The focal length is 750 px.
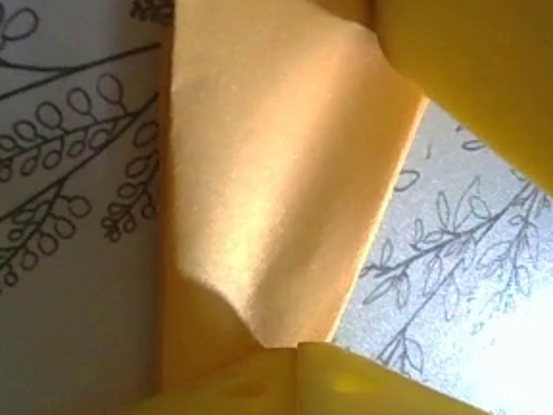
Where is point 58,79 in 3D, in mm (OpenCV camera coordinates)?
(-20, -12, 69)

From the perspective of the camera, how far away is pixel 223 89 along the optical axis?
0.078 meters

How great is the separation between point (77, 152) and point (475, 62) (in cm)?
4.0

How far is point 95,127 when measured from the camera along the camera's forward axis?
0.073 metres

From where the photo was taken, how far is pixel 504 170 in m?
0.112

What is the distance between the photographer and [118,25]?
0.232ft

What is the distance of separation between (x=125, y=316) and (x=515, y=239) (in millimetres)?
66

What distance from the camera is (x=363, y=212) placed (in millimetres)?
96

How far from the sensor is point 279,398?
8.0 cm

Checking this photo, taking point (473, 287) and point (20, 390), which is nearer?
point (20, 390)

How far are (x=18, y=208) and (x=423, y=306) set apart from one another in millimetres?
62

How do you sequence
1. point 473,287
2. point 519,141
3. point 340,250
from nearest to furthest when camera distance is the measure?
point 519,141 → point 340,250 → point 473,287

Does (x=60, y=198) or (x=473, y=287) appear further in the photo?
(x=473, y=287)

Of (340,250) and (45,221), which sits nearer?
(45,221)

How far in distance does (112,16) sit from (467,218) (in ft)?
0.206

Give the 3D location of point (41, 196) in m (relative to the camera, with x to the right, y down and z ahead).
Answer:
(-0.023, -0.001, 0.072)

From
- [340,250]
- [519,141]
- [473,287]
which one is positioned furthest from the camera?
[473,287]

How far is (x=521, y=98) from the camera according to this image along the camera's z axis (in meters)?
0.070

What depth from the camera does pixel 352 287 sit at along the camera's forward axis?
0.332 feet

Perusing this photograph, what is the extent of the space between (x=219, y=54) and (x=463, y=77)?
25 millimetres

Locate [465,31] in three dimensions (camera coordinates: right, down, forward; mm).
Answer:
(19, -18, 73)

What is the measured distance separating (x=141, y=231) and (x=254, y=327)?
0.065 ft

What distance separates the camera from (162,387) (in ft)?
0.285
